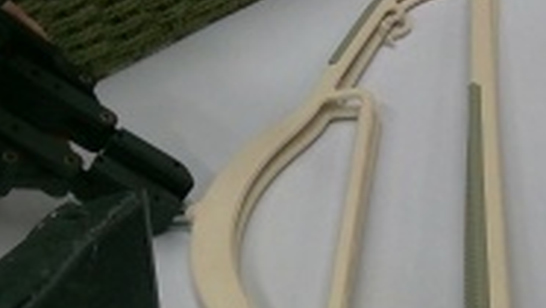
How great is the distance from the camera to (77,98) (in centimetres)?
29.1

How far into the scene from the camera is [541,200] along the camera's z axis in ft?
0.804

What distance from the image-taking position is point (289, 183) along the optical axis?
0.961 ft

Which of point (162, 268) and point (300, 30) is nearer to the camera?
point (162, 268)

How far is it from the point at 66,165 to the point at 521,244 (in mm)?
181

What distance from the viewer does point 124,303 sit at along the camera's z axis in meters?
0.087

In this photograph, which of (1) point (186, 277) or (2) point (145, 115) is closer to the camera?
(1) point (186, 277)

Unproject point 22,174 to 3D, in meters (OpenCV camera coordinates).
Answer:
(-0.094, 0.008, 0.262)

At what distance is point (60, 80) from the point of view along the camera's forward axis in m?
0.293

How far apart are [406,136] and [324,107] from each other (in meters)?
0.047

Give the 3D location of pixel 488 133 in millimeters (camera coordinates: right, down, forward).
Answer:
(96, -9, 274)

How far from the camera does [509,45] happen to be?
13.12 inches

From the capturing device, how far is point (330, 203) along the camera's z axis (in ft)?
0.908

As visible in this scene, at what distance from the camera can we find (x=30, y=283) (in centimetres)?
7.3

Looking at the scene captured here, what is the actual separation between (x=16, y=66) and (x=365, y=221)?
15.7 cm

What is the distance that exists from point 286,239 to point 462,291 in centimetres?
7.7

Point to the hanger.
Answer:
(479, 189)
